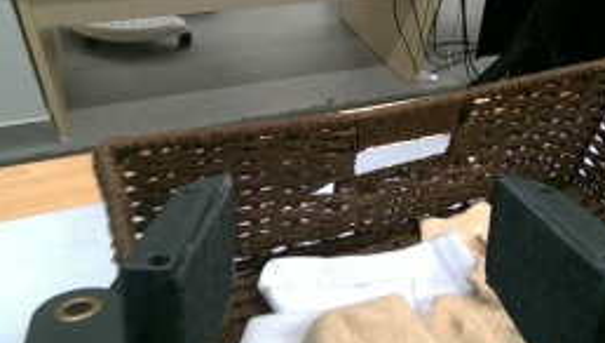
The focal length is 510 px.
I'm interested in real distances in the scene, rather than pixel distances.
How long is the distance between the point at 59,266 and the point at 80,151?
1.19 metres

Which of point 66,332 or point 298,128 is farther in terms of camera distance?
point 298,128

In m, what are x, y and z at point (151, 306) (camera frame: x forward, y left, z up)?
(0.070, 0.021, -0.019)

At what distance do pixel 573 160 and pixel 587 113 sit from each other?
0.05 meters

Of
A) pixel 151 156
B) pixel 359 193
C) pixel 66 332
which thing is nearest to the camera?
pixel 66 332

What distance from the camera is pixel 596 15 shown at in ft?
4.88

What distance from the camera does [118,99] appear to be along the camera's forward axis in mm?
1649

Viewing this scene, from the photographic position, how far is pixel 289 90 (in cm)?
175.6

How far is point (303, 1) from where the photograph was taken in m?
1.53

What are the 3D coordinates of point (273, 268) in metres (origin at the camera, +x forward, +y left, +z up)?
(0.333, 0.019, -0.064)

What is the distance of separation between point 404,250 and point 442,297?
56 millimetres

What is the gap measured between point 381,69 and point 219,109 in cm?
64.1

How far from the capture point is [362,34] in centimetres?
207.8

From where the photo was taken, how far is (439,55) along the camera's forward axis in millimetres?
1901

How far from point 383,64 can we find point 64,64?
1.15m

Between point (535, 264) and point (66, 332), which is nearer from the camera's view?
point (66, 332)

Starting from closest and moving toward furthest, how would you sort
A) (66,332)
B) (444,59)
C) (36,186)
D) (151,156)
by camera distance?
(66,332), (151,156), (36,186), (444,59)

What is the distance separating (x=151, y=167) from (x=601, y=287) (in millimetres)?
244

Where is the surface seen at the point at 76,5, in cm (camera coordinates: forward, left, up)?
(132.0, 58.2, 42.5)

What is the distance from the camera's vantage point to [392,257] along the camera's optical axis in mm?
355

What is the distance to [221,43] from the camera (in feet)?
6.55

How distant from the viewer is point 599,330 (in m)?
0.07

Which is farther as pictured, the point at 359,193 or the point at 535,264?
the point at 359,193
